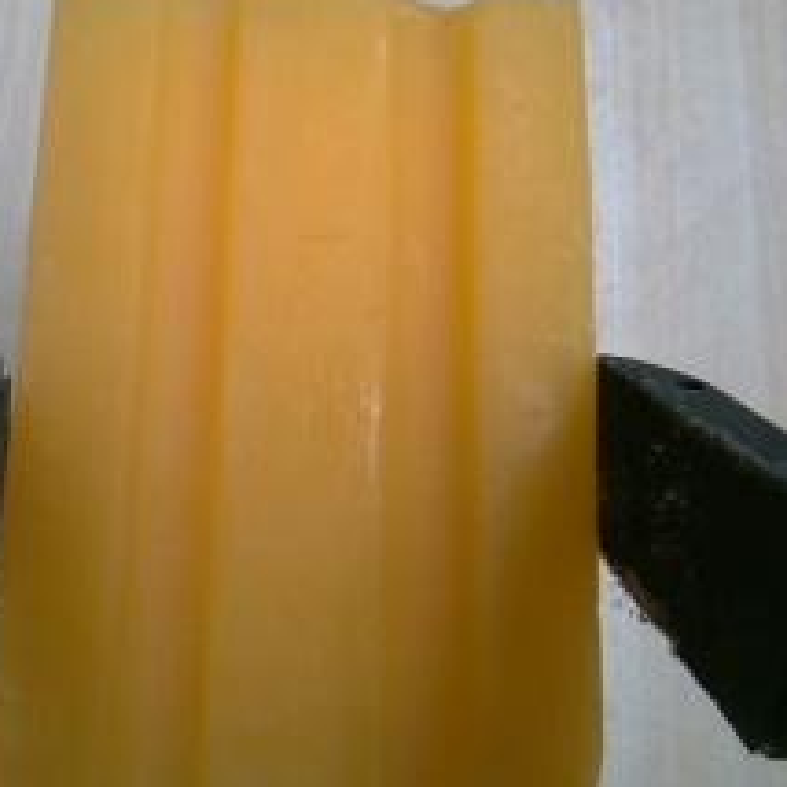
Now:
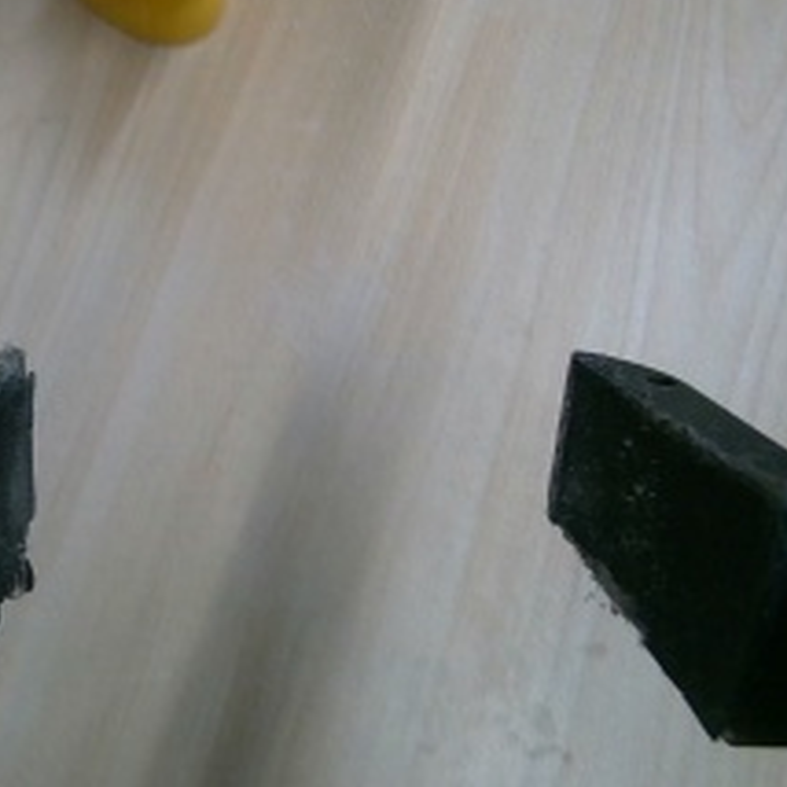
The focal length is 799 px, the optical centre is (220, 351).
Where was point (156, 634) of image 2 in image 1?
out of view
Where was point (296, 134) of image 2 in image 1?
hidden
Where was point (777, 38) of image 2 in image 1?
out of view
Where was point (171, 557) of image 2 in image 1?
out of view
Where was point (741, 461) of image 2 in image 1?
on the gripper
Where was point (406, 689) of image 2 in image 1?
out of view
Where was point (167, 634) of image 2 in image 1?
out of view
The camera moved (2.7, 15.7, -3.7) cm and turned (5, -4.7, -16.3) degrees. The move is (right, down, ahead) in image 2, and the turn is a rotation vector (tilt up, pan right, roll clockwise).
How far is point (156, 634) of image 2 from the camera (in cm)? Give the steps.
Same point in image 1: out of view, so can't triangulate
Estimated depth: about 16.4 cm
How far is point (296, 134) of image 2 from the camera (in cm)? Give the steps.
Same point in image 1: hidden, so can't triangulate
Estimated depth: about 19.5 cm
